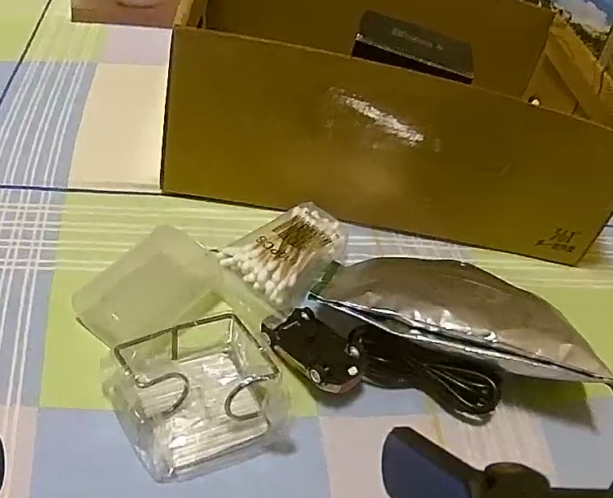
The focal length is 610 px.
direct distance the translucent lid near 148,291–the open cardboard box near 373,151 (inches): 6.5
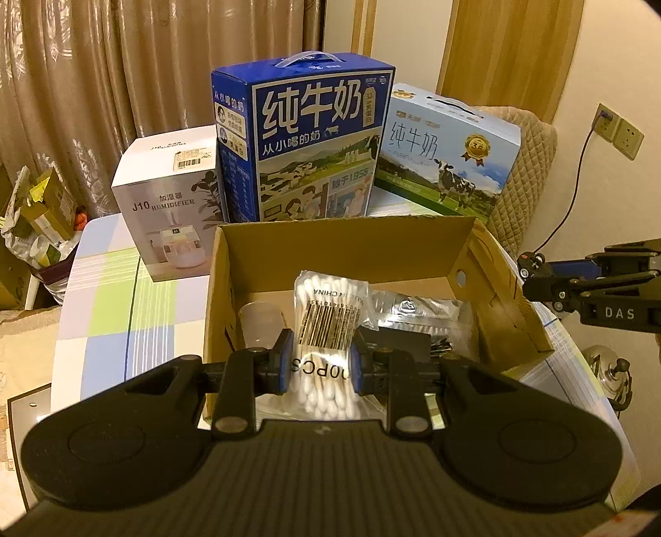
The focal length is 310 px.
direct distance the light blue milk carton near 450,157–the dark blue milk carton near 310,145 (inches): 11.4
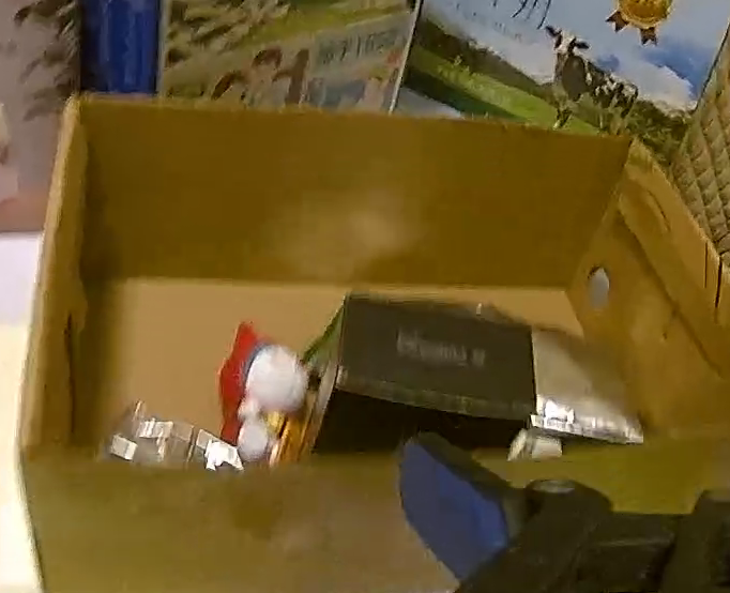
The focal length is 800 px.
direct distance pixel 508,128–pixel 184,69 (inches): 7.3
